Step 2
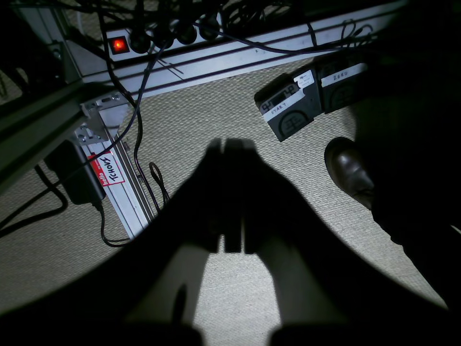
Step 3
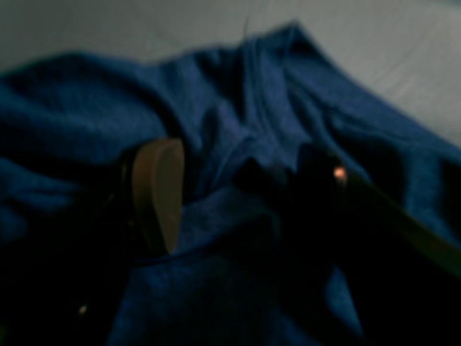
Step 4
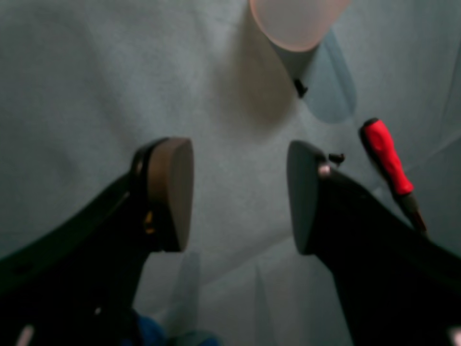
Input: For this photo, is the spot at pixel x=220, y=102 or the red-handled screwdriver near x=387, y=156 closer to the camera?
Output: spot at pixel x=220, y=102
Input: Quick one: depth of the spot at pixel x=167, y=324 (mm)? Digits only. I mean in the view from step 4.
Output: 183
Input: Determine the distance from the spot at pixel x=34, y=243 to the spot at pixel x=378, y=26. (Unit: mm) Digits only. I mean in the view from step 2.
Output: 1077
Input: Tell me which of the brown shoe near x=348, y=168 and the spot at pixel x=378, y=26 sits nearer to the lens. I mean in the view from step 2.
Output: spot at pixel x=378, y=26
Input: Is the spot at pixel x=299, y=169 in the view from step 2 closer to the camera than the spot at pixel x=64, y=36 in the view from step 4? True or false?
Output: False
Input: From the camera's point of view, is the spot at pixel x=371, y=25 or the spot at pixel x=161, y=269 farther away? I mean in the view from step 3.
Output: spot at pixel x=371, y=25
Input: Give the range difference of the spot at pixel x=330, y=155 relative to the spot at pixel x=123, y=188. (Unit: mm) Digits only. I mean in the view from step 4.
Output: 167
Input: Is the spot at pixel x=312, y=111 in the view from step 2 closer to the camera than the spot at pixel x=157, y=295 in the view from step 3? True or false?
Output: False
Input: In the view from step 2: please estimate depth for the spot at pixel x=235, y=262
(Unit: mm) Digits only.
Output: 872
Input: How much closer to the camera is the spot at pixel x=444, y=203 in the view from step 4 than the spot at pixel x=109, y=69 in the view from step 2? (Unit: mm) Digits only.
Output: 212
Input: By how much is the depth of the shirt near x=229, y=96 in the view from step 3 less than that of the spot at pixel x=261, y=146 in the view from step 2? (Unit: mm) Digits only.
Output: 554
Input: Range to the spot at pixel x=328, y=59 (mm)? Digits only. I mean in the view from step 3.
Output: 145
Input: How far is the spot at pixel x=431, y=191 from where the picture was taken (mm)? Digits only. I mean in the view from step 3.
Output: 118
